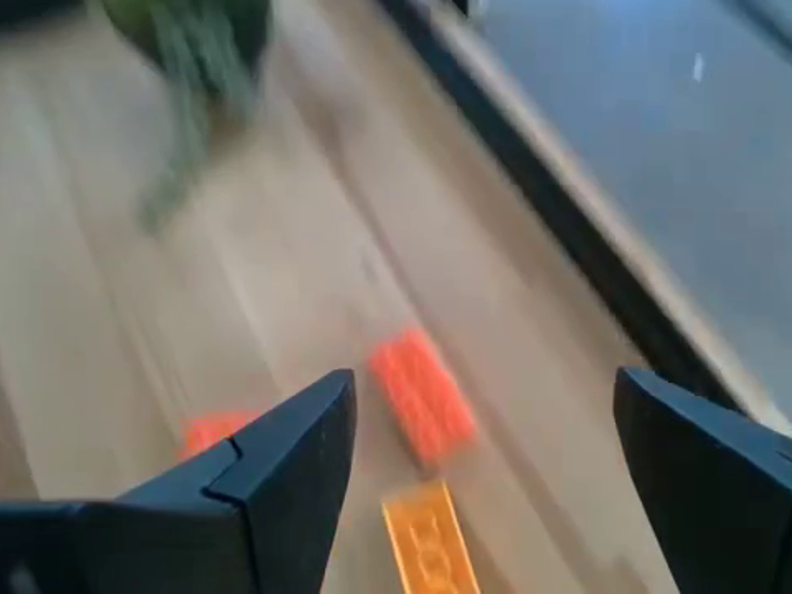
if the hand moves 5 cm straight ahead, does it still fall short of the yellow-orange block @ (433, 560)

Yes

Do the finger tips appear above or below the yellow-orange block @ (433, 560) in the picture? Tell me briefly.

The finger tips appear above the yellow-orange block @ (433, 560) in the picture.

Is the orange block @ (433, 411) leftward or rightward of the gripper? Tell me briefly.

My answer: left.

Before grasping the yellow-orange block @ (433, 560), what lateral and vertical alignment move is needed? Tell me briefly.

Roughly 1 cm left and 14 cm down.

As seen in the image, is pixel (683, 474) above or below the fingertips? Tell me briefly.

Pixel (683, 474) appears below the fingertips in the image.

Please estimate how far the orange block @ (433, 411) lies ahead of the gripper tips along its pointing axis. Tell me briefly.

About 14 cm.

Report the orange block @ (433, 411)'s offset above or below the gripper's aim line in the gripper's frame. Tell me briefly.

9 cm down relative to the gripper axis.

